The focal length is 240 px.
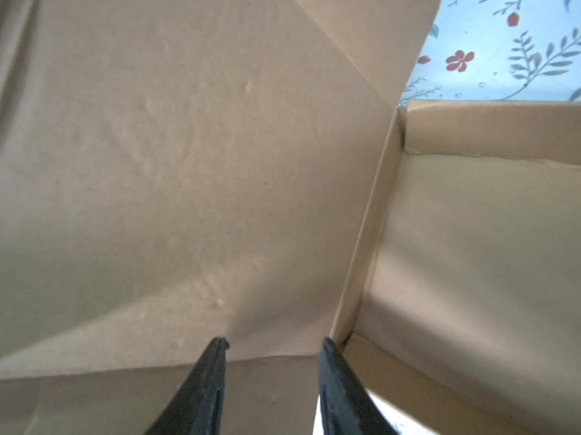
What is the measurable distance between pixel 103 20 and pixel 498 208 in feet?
0.706

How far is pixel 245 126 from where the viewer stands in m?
0.097

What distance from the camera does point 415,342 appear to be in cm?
17.4

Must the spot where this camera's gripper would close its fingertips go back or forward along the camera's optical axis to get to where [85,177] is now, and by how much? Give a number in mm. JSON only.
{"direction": "back", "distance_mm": 29}

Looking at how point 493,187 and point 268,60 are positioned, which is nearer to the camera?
point 268,60

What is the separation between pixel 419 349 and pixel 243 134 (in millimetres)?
171

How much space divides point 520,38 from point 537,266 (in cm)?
14.2

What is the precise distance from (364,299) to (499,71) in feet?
0.578

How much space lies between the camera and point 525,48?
17.5 centimetres

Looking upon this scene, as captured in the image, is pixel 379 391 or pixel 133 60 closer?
pixel 133 60

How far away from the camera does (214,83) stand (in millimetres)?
83

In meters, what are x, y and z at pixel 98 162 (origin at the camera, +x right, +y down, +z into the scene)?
(-0.057, -0.015, 0.067)

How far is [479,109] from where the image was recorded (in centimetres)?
15.7

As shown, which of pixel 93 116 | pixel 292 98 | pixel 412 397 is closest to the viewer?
pixel 93 116

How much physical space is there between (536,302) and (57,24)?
0.784ft

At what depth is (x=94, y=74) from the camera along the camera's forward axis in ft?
0.198

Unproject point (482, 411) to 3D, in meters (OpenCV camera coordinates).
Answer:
(0.112, 0.107, 0.157)

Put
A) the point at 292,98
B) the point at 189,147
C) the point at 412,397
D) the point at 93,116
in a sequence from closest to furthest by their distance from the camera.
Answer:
the point at 93,116
the point at 189,147
the point at 292,98
the point at 412,397

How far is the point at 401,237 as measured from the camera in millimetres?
187

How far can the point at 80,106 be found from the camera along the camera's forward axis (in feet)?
0.200

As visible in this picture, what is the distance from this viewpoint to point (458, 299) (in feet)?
0.552

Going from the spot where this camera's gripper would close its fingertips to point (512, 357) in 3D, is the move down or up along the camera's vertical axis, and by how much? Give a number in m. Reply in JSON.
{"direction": "down", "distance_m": 0.028}

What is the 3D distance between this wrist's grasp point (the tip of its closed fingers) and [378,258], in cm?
12.2

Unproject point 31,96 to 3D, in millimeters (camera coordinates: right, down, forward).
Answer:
(-64, -28, 55)

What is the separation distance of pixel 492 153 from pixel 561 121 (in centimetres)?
3.2

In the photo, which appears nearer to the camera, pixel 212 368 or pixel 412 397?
pixel 212 368

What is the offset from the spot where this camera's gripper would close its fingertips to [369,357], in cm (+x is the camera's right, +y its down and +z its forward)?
(6.3, 4.4, 8.5)
